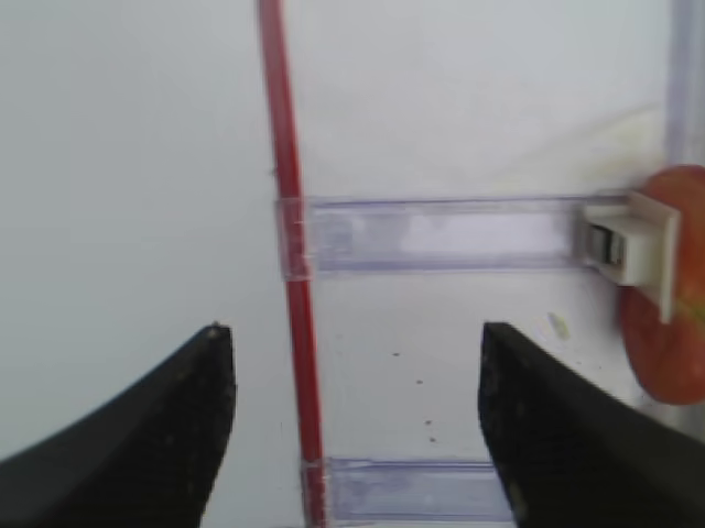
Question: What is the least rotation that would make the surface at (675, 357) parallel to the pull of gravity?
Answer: ~19°.

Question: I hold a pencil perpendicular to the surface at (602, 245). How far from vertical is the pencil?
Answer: ~84°.

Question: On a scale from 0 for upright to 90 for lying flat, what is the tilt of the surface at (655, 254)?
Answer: ~83°.

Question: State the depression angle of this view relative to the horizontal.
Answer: ~71°.

